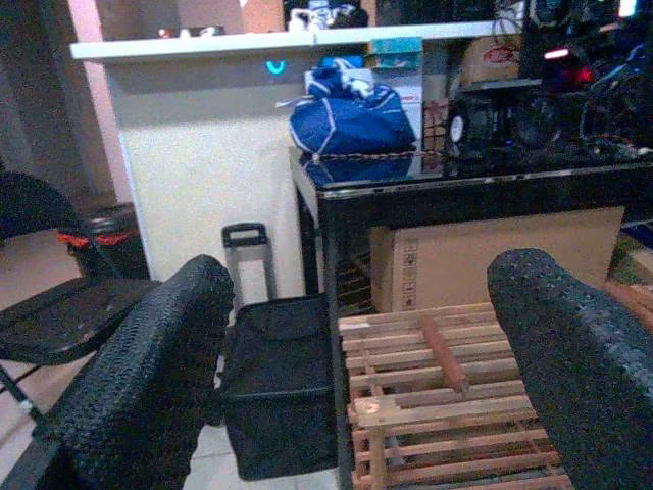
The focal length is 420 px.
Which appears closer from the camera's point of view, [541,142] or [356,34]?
[541,142]

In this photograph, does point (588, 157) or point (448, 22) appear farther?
point (448, 22)

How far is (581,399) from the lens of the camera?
0.214 ft

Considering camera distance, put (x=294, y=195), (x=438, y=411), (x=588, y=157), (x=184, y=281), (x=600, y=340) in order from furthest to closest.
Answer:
(x=294, y=195) > (x=588, y=157) > (x=438, y=411) > (x=184, y=281) > (x=600, y=340)

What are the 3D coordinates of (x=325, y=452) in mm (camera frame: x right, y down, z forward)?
(-10, 468, 914)

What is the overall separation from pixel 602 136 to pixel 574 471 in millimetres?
879

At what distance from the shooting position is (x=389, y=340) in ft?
2.107

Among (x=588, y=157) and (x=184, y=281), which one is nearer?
(x=184, y=281)

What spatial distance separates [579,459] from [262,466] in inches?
39.24

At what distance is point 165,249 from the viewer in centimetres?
132.9

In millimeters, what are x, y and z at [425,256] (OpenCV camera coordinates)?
(168, 24, 723)

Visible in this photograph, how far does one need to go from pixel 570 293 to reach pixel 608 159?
79.2cm

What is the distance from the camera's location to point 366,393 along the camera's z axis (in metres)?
0.578

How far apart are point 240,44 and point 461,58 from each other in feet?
2.047

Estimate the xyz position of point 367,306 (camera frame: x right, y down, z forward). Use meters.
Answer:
(0.069, 0.117, 0.756)

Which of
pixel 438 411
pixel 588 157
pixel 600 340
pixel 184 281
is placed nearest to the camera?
pixel 600 340

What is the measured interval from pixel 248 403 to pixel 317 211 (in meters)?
0.459

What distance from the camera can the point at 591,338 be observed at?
62 millimetres

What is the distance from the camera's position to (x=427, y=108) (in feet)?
4.065

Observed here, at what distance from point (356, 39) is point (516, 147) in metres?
0.499

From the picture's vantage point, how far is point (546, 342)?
0.075 m

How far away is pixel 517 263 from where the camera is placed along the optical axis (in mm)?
87

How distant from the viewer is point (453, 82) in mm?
1242
